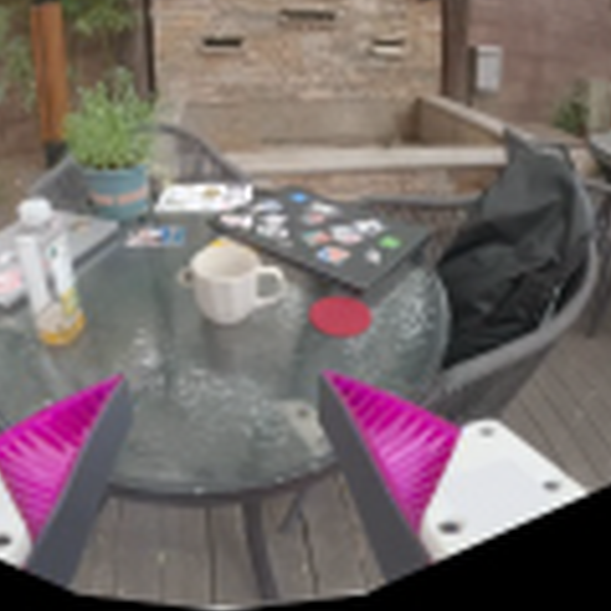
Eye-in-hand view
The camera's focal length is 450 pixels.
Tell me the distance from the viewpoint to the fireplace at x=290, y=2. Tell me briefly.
The fireplace at x=290, y=2 has a depth from the camera of 3055 mm.
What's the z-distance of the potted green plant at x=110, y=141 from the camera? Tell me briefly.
From the viewpoint of this photo, the potted green plant at x=110, y=141 is 792 mm away.
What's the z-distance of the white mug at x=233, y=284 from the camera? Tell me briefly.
Looking through the camera, the white mug at x=233, y=284 is about 584 mm away.
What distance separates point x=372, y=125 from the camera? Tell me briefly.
From the viewpoint of this photo, point x=372, y=125 is 3833 mm away.
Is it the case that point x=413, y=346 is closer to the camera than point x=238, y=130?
yes
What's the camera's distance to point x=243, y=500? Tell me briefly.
Point x=243, y=500 appears at a camera distance of 434 mm.
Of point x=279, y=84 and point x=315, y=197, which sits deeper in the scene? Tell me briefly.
From the camera's viewpoint, the farther of point x=279, y=84 and point x=315, y=197 is point x=279, y=84.
